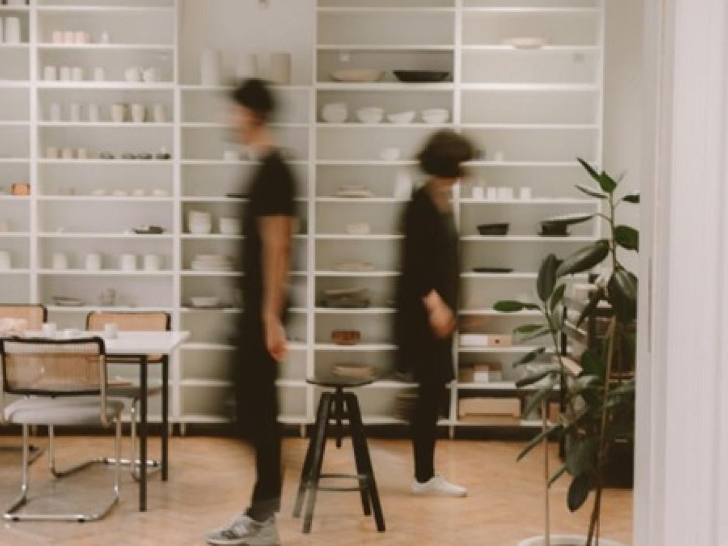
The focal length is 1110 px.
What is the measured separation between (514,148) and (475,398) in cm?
177

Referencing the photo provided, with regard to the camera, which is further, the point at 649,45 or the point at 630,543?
the point at 630,543

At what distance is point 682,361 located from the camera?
8.42 ft

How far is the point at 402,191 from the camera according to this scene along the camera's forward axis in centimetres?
764

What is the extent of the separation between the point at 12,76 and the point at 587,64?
13.2ft

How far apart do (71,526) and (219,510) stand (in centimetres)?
72

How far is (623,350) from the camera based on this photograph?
434 cm

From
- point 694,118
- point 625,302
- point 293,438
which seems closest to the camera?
point 694,118

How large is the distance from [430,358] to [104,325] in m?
2.37

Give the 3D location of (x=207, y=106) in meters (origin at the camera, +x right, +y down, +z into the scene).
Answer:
(-1.10, -1.17, 7.73)

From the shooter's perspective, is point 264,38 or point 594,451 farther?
point 264,38

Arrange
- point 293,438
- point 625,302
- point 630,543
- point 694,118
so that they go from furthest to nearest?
point 293,438 > point 630,543 > point 625,302 > point 694,118

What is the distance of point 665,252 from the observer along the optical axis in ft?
8.53

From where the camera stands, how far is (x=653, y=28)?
267cm

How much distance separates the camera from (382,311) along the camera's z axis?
301 inches

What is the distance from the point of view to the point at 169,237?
25.1 ft

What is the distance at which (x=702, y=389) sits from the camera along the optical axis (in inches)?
101

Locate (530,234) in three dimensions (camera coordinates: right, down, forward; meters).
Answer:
(1.17, -0.27, 7.83)

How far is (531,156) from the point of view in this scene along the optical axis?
783 centimetres

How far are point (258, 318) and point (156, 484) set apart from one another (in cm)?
197

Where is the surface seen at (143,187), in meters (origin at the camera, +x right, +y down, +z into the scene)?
(-1.56, -0.61, 7.77)

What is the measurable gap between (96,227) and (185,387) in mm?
1301
